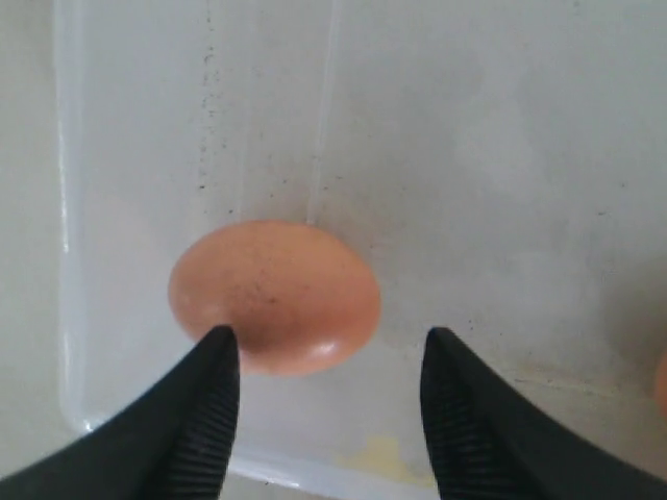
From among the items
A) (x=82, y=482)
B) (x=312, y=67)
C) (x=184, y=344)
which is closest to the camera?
(x=82, y=482)

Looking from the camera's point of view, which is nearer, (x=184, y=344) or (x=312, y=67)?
(x=312, y=67)

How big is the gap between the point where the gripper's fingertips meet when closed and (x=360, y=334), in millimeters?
12

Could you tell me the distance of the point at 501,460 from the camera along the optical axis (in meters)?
0.074

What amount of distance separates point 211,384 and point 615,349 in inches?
4.80

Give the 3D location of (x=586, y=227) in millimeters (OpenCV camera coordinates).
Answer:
(73, 0, 148)

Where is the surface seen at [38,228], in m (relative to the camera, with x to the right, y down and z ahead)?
(-0.100, 0.001, 0.177)

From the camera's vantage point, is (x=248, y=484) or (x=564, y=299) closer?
(x=564, y=299)

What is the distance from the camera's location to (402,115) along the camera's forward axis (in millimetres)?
149

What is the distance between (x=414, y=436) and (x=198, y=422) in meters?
0.101

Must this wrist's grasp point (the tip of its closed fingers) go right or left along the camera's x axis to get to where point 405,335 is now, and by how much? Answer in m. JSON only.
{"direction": "right", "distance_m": 0.024}

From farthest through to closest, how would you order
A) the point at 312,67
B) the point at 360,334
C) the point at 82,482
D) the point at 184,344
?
the point at 184,344
the point at 312,67
the point at 360,334
the point at 82,482

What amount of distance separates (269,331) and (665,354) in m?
0.116

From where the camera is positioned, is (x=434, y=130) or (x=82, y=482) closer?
(x=82, y=482)

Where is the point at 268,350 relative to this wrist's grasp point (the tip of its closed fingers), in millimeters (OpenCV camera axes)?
(-15, -2, 2)

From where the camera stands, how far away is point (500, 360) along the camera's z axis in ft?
0.528

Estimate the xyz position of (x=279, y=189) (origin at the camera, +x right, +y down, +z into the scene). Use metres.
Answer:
(-0.016, -0.012, 0.160)

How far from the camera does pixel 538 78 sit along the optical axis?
141 millimetres

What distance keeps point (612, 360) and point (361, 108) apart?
0.349 ft

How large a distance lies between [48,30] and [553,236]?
0.166 metres

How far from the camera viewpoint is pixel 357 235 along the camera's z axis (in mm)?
160

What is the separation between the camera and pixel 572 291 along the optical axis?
15.3cm

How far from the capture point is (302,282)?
0.123 meters

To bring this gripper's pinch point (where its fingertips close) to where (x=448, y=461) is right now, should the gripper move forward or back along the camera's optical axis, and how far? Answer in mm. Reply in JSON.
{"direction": "back", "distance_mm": 21}

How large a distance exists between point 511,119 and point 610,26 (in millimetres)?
33

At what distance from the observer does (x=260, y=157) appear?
0.159 m

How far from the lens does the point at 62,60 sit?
0.533 ft
